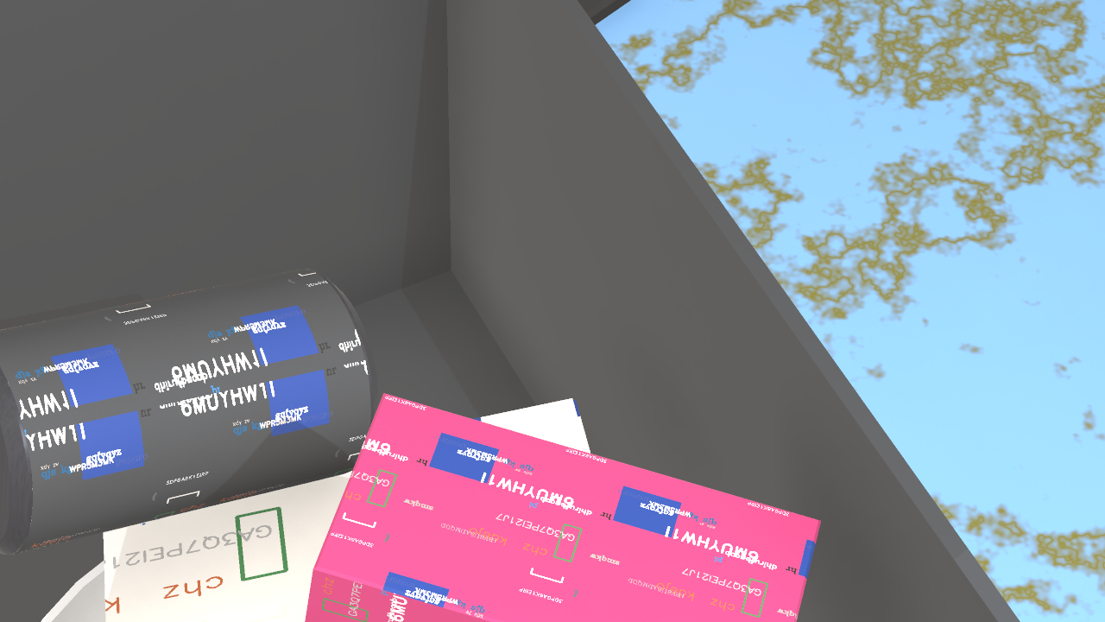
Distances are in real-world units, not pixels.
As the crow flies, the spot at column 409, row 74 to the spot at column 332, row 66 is 1.3 in.
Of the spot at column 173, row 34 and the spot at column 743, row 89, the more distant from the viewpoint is the spot at column 743, row 89.
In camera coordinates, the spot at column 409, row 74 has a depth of 42.2 in.
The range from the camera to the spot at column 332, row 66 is 41.4 in.
